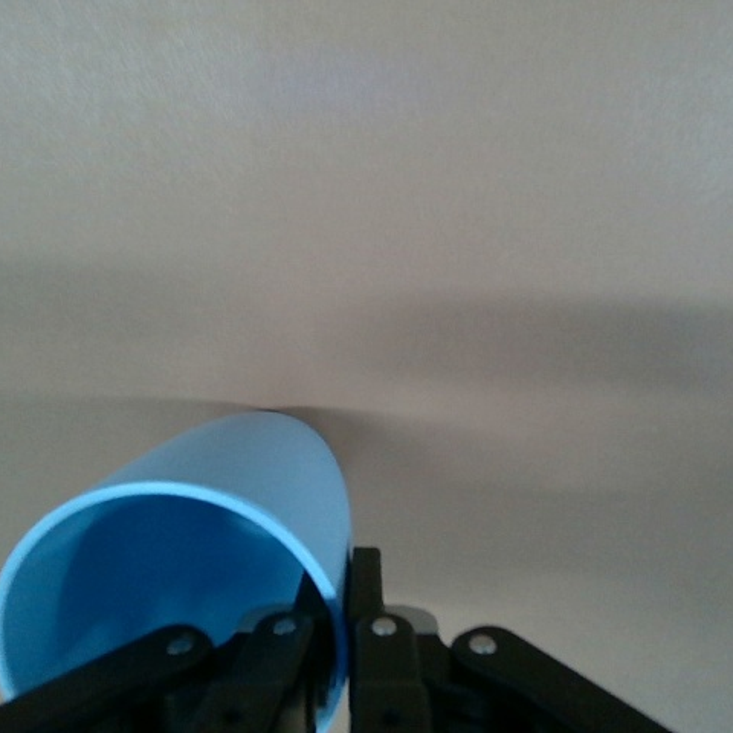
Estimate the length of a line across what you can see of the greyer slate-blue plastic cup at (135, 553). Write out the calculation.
True size ≈ 7.2 cm
Opposite edges: (20, 542), (344, 575)
Size in pixels = √((344 − 20)² + (575 − 542)²) = 326 px
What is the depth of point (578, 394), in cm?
22.3
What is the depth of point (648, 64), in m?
0.189
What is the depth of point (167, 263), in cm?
21.0
